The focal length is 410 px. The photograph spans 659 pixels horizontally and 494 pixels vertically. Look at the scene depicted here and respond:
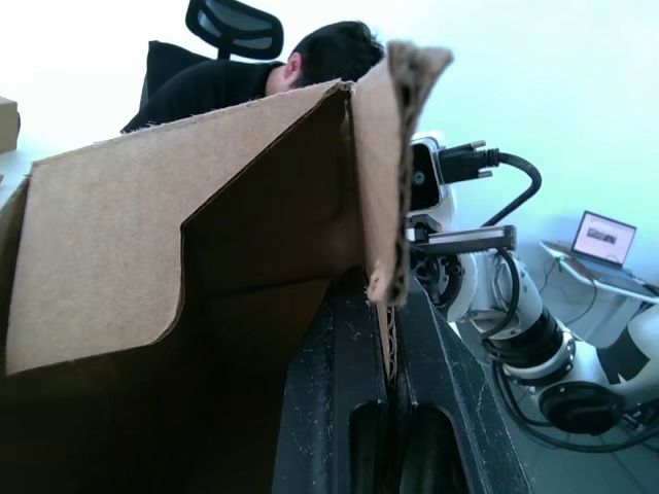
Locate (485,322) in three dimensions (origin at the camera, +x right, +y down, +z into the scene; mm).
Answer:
(130, 63, 337)

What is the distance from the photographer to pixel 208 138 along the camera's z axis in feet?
0.249

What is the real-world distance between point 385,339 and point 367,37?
0.962m

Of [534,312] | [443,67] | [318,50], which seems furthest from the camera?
[318,50]

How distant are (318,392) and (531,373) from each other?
36.2cm

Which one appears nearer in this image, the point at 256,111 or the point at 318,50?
the point at 256,111

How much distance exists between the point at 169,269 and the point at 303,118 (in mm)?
36

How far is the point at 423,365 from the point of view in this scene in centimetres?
6.3

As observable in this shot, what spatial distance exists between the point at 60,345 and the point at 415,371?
2.54 inches

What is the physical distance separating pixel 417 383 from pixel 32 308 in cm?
7.3

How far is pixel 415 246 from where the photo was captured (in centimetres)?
22.0

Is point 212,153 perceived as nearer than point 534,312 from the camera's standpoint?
Yes

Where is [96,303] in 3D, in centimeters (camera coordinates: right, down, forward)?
(-4.3, 1.0, 7.4)

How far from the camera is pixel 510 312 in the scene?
1.061 ft

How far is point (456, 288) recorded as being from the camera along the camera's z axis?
0.859 feet

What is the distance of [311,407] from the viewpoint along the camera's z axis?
0.061 meters

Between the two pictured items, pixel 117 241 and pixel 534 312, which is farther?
pixel 534 312

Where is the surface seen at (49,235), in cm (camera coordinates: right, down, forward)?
(-5.7, -0.2, 8.2)

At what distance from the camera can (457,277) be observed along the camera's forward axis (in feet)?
0.850

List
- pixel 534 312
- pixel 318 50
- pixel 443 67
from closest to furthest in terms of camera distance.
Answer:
pixel 443 67 < pixel 534 312 < pixel 318 50

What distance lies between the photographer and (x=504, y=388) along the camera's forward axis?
406mm

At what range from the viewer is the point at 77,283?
76mm
